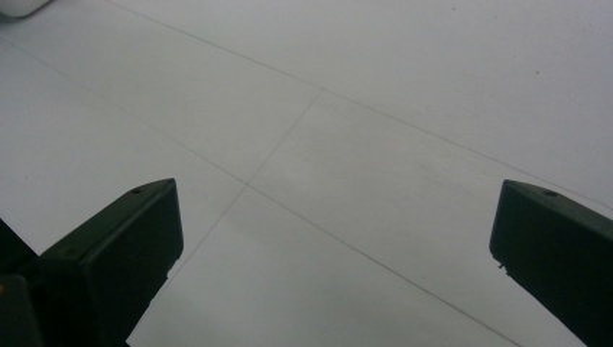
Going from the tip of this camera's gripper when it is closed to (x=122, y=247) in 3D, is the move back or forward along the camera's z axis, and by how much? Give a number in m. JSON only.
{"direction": "back", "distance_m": 0.051}

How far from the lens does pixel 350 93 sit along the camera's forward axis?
0.761 ft

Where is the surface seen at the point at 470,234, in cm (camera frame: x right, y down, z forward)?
(9.2, 3.5, 17.5)

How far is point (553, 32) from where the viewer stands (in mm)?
237

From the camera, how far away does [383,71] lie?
0.238 meters

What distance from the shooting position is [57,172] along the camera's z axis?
9.03 inches

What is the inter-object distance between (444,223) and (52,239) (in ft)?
0.811

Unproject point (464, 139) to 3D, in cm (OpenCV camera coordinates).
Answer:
(10.3, -2.2, 20.3)

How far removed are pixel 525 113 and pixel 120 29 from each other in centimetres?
35.3

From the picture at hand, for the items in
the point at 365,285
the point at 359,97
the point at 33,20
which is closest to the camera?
the point at 365,285

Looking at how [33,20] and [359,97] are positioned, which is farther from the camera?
[33,20]

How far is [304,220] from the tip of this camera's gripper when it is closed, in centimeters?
8.2

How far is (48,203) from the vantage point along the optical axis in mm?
218

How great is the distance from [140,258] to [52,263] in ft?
0.057

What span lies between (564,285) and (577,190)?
0.477 feet

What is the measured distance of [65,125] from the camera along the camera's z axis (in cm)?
25.1

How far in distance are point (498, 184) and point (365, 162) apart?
80 millimetres

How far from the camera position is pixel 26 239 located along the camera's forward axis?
0.678 ft

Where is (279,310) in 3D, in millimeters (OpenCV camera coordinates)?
(-14, 74, 169)

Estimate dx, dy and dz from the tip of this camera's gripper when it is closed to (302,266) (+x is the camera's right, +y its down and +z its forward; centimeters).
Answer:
(-1.1, 4.6, 6.6)

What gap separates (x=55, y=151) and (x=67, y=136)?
1.4 centimetres

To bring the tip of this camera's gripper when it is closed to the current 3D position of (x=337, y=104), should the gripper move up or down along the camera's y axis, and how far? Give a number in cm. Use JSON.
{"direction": "up", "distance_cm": 5.6}

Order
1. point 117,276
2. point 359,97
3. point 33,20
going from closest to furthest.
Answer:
point 117,276, point 359,97, point 33,20

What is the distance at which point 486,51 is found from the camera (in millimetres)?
236

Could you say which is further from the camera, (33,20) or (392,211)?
(33,20)

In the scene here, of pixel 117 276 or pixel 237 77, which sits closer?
pixel 117 276

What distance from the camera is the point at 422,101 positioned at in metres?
0.221
